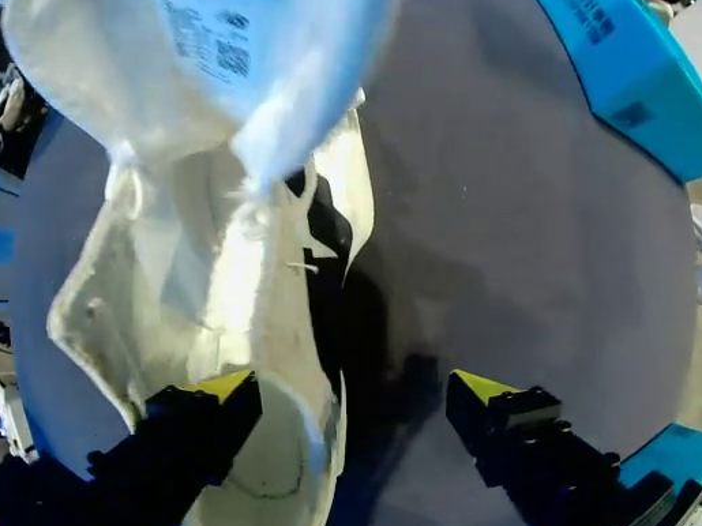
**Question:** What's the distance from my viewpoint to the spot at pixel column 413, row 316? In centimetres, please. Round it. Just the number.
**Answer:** 17

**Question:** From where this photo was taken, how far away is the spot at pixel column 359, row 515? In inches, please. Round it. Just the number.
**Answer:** 6

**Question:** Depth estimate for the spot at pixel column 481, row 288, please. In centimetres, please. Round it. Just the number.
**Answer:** 17

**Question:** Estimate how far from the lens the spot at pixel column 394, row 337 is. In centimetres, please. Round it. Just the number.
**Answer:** 16

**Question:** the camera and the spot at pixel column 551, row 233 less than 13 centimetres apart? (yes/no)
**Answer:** No.

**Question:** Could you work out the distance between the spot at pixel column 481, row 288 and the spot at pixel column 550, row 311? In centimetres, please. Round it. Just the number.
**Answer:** 6

